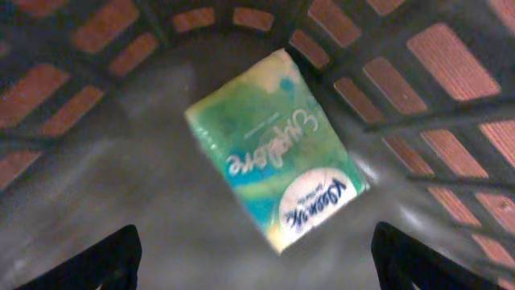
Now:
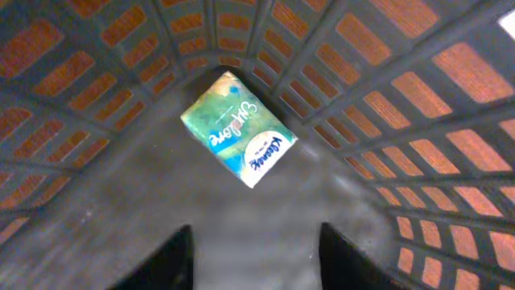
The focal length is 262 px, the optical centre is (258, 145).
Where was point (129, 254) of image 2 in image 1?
out of view
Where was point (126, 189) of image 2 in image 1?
[81, 226]
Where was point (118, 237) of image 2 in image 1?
out of view
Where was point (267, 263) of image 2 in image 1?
out of view
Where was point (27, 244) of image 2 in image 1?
out of view
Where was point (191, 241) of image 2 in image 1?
on the gripper
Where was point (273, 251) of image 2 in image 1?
out of view
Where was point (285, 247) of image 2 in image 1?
out of view
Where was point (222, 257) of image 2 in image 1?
out of view
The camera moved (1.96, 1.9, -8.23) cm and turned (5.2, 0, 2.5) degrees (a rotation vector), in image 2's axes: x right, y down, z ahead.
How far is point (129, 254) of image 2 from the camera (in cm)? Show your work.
Same point in image 1: out of view, so can't triangulate
Estimated depth ~ 19.9 cm
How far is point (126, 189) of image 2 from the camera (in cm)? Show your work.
Same point in image 1: (81, 226)
Lens distortion: small
With the camera's turn undone = (81, 226) rotated by (-5.2, 0, -2.5) degrees = (79, 261)
Parallax in y = 261 - 189 = 72 px
Pixels from centre = 261 - 145 = 116 px
Depth = (focal length * move down - pixels from centre * move ahead) / parallax = (262 * 1.9 - 116 * (-8.23)) / 72 = (497.8 - (-954.68)) / 72 = 1452.48 / 72 = 20.2 cm
